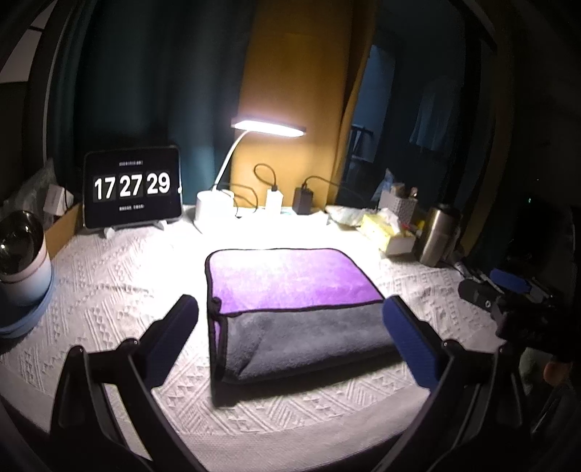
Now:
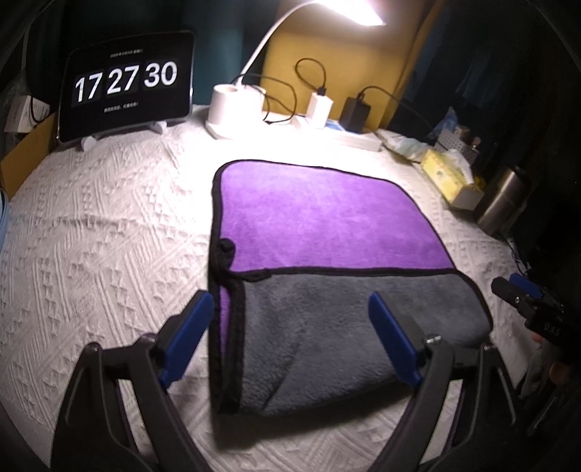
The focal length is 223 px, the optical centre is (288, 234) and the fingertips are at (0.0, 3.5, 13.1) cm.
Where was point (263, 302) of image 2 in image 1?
[237, 325]
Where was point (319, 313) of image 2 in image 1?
[270, 331]
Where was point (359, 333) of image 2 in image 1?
[296, 340]
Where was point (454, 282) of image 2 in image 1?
[380, 309]
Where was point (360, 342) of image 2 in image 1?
[296, 345]
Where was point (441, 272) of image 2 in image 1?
[368, 303]
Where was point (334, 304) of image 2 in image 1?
[280, 326]
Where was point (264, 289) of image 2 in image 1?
[238, 319]
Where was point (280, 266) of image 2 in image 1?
[247, 309]
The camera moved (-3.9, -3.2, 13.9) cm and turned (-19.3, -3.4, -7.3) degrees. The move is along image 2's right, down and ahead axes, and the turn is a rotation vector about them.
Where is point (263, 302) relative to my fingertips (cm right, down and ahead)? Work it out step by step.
Match in image 1: (237, 325)
Lens distortion: too large to triangulate
Depth ≈ 14.6 cm
Right of the camera ≈ -1.7 cm
Down from the camera ≈ 4.6 cm
From the fingertips = (right, down, depth) - fingertips = (-1.7, 4.6, 14.6) - (0.0, 3.5, 13.1) = (-1.7, 1.1, 1.5) cm
Would the fingertips close on that exact spot? maybe
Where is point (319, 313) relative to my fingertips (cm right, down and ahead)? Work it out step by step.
Match in image 1: (270, 331)
Lens distortion: too large to triangulate
Depth ≈ 15.7 cm
Right of the camera ≈ 2.3 cm
Down from the camera ≈ 5.9 cm
From the fingertips = (right, down, depth) - fingertips = (2.3, 5.9, 15.7) - (0.0, 3.5, 13.1) = (2.3, 2.4, 2.6) cm
Would the fingertips close on that exact spot? no
